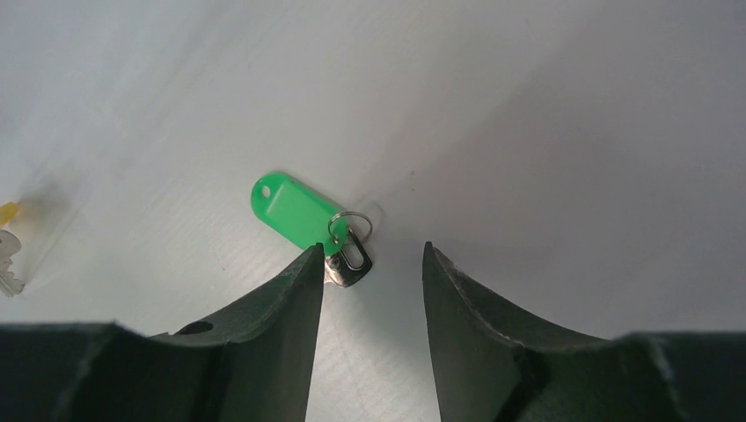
quick check: the green key left or right of the tool tip -> left
How far ahead along the tool axis is the green key from the TCP, in cm? -> roughly 2.5 cm
